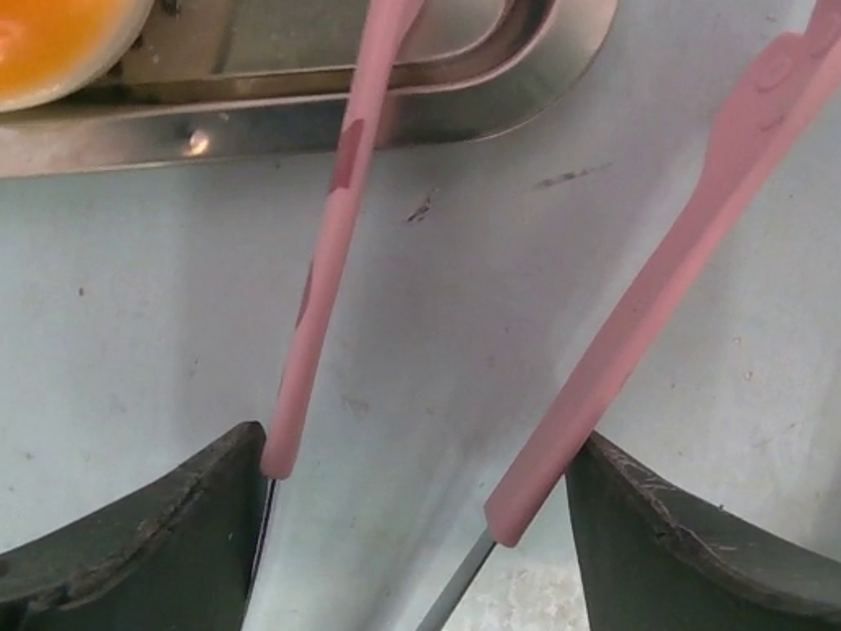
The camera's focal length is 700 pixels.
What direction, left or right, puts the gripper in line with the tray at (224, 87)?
left
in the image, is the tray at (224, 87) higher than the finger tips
yes
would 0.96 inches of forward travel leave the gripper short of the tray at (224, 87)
yes
